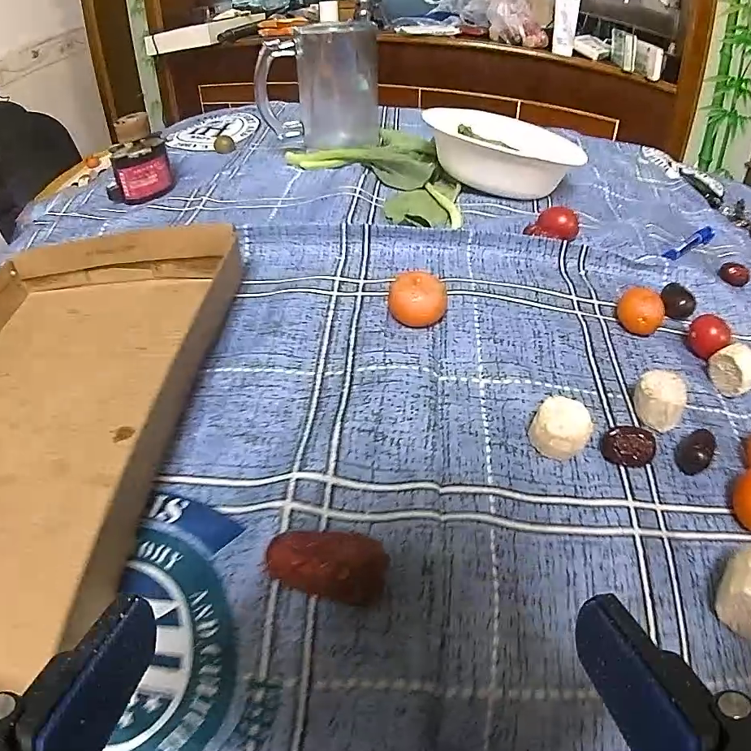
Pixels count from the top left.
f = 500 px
Seen through the front of a slide of this image, which side holds the empty cardboard tray at (29,424), right or left? Answer: Left
Which of the large red date at (327,566) or the red jar at (140,172) would come nearer the other if slid leftward in the camera's view? Answer: The large red date
